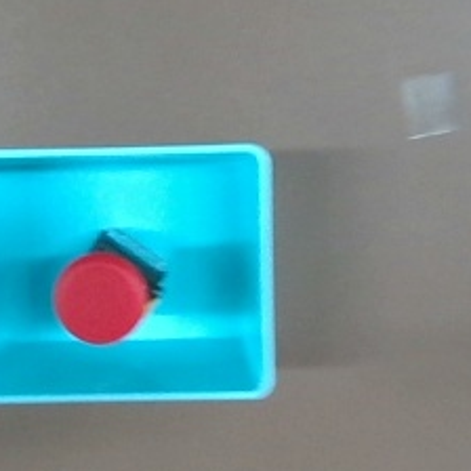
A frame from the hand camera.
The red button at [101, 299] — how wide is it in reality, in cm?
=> Roughly 3.8cm.
